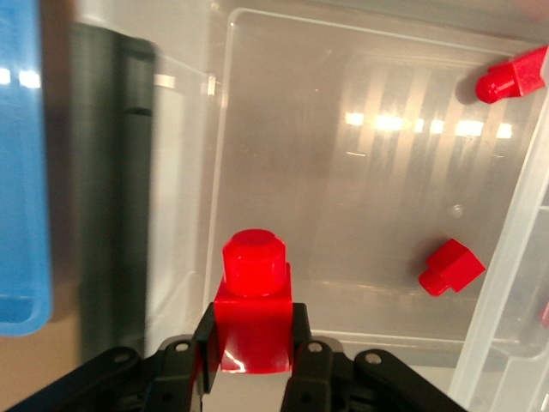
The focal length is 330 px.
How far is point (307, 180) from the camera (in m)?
0.324
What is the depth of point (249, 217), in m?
0.330
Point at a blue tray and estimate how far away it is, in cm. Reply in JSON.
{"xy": [26, 274], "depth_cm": 33.1}
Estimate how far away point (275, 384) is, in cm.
37.9
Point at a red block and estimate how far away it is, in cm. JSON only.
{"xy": [252, 304], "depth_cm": 12.4}
